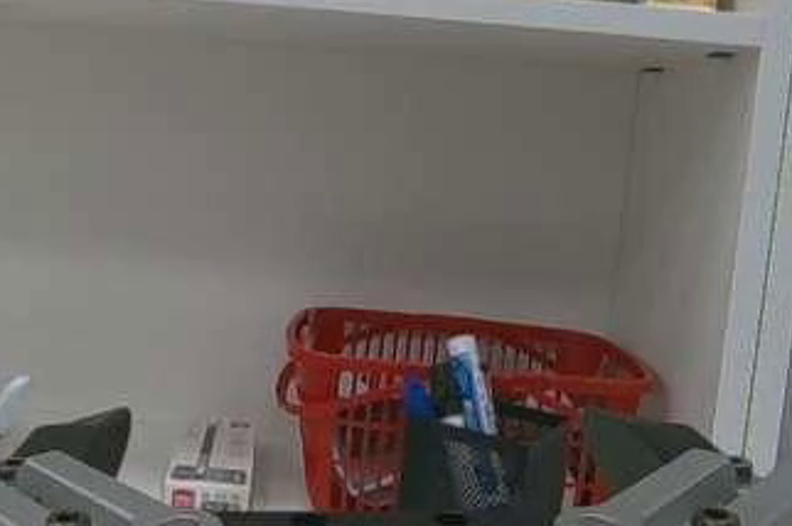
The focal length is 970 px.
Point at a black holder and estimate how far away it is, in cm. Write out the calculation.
Position in the image: (466, 473)
Edge pixels: (404, 454), (563, 463)
Size in pixels = √((563 − 404)² + (463 − 454)²) = 159 px
True size ≈ 8.6 cm
Distance = focal length × true size ÷ size in pixels = 970 × 8.6 ÷ 159 = 52.5 cm
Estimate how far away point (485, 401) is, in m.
0.548
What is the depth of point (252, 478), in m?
0.649
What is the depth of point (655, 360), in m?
0.666
